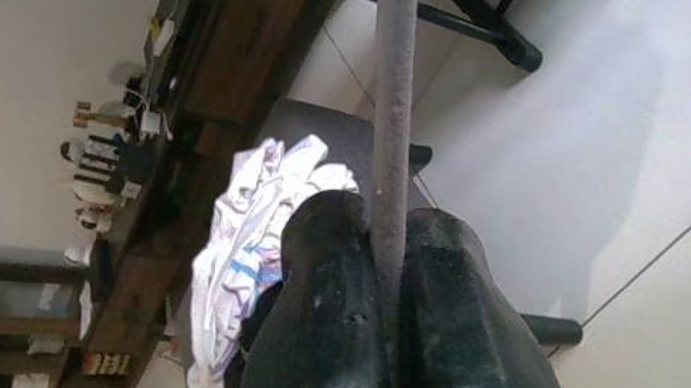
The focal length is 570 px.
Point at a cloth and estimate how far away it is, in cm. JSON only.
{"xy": [240, 264], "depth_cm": 73.2}
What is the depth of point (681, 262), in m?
0.738
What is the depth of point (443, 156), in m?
1.155
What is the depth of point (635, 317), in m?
0.775
